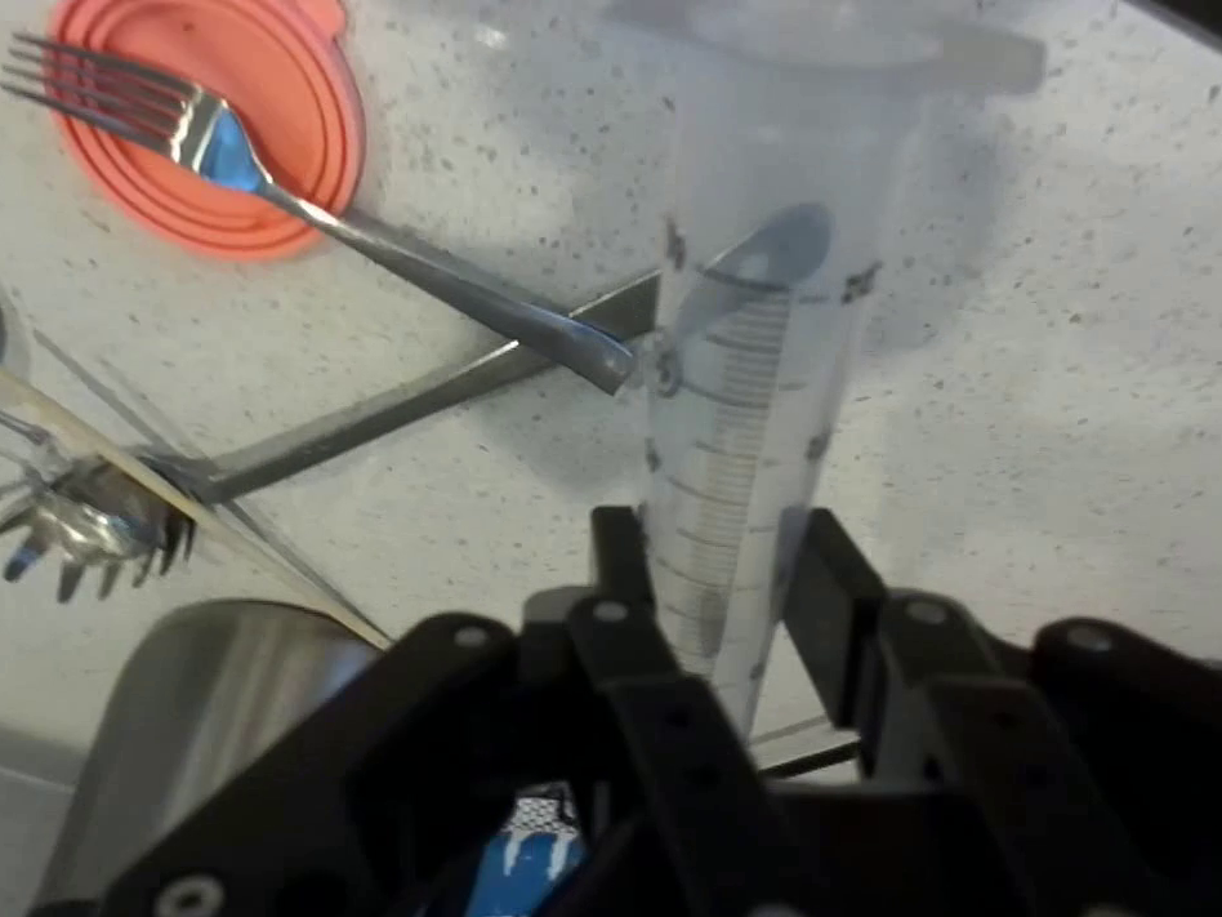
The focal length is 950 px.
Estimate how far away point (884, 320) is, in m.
0.307
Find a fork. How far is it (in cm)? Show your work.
Pixel: (145, 105)
Edge pixels: (15, 44), (632, 353)
Apparent size = sqrt((632 - 15)**2 + (353 - 44)**2) = 690 px
Real size ~ 20.7 cm
Depth = focal length * real size / apparent size = 950 * 20.7 / 690 = 28.5 cm
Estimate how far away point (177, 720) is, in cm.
41.3
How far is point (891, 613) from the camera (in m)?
0.128
